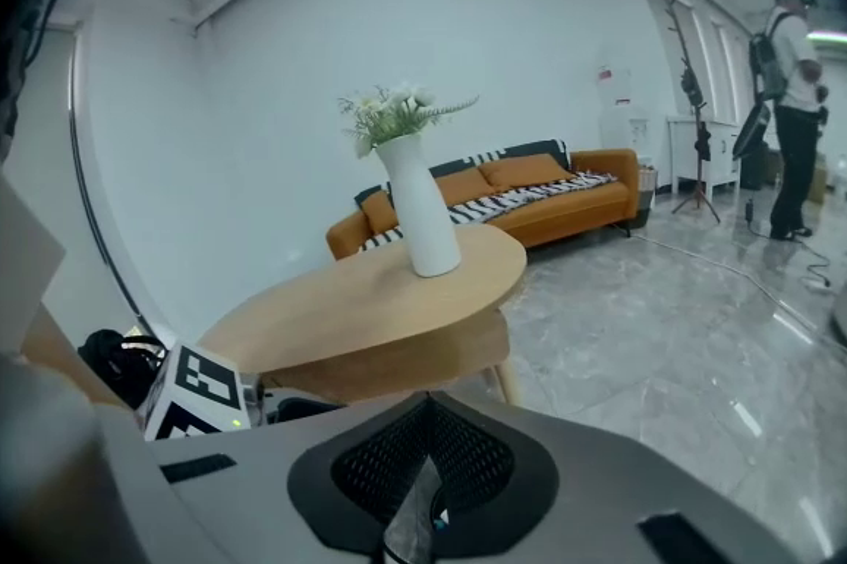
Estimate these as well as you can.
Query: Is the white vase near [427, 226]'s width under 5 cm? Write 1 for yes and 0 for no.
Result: 0
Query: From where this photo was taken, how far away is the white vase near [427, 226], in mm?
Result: 351 mm
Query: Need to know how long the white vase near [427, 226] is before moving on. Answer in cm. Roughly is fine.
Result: 23 cm
